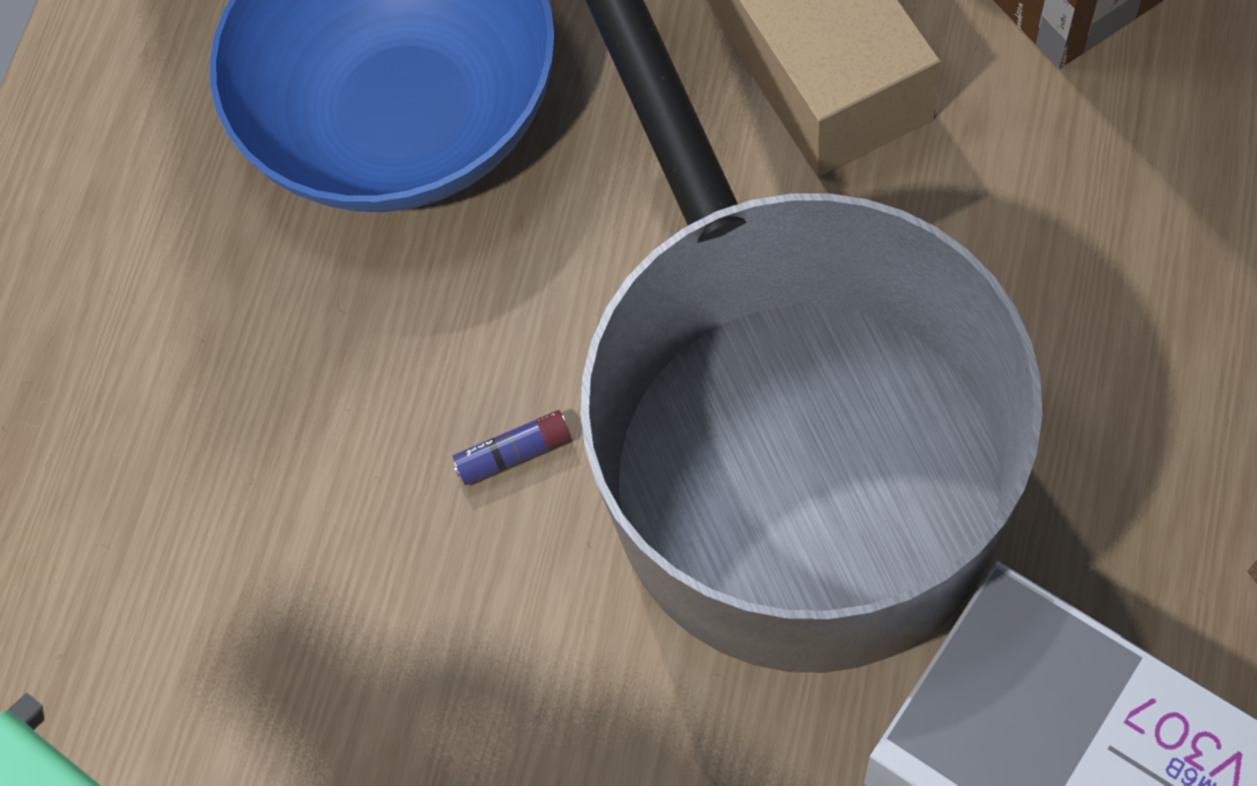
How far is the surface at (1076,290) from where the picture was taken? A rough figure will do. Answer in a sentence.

Along the camera's viewing axis, the surface at (1076,290) is 29 in out.

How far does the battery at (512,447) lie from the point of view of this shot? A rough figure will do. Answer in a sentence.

The camera is separated from the battery at (512,447) by 28 in.

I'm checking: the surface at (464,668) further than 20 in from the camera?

Yes.

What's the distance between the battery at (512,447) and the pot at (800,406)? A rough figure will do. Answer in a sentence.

The direct distance between the battery at (512,447) and the pot at (800,406) works out to 5 in.

